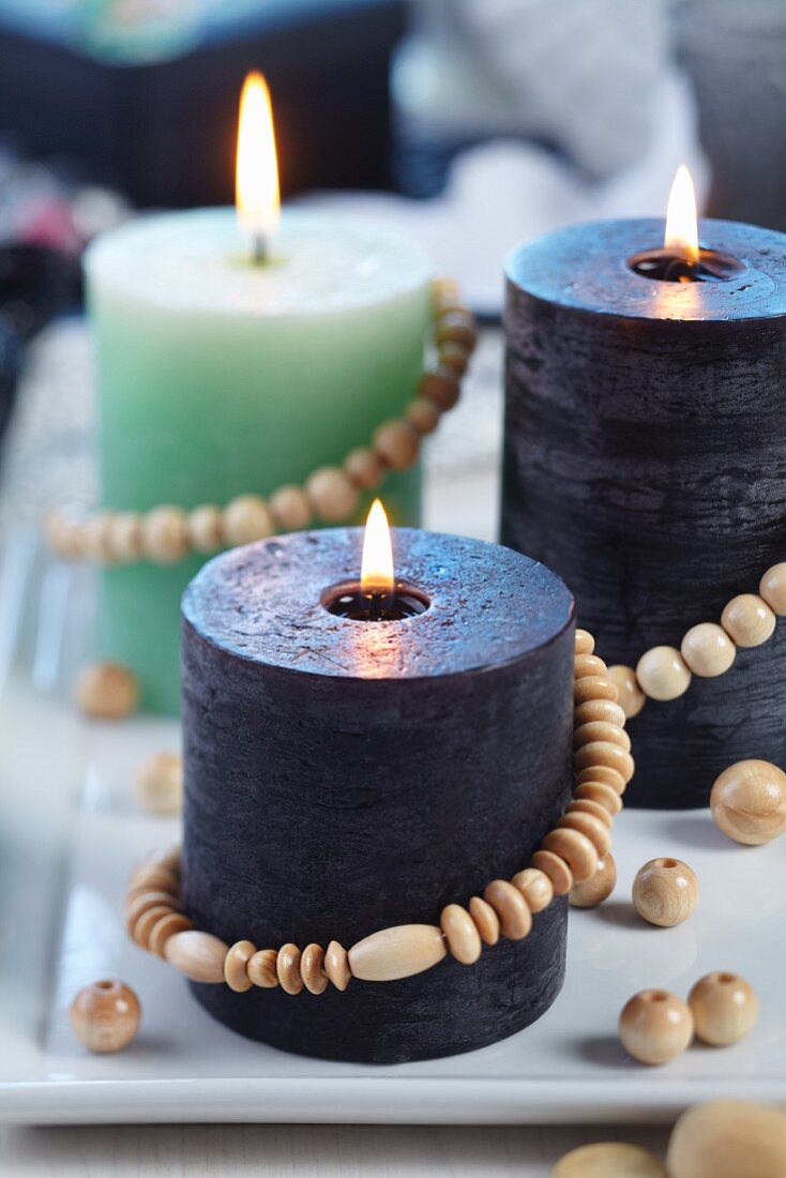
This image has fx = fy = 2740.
Next: the wooden bead necklace @ (x=285, y=501) or the oval wooden bead @ (x=655, y=1026), which is closer to the camera?

The oval wooden bead

Work out how far the black textured candle @ (x=376, y=779) is from the camera's viewpoint. Round it.

18 inches

Which object has the greater depth, the green pillar candle @ (x=241, y=381) or the beige bead @ (x=397, y=952)?

The green pillar candle

Is it more than 8 inches from the camera to the strand of wooden beads @ (x=455, y=920)?

Yep

When you look at this picture and think about how far things are from the camera, which would you say is nearer, the point at (x=162, y=372) or the point at (x=472, y=736)?

The point at (x=472, y=736)

